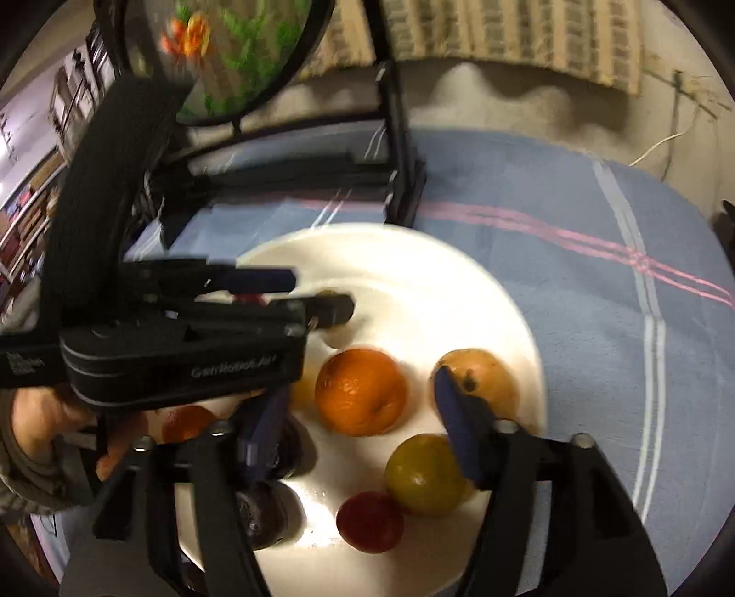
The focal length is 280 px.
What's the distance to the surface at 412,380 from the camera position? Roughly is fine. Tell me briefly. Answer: The surface at 412,380 sits about 16 cm away.
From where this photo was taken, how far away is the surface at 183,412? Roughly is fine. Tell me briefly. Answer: It's about 13 cm away.
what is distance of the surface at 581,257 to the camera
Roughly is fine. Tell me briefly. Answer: It's about 17 cm away.
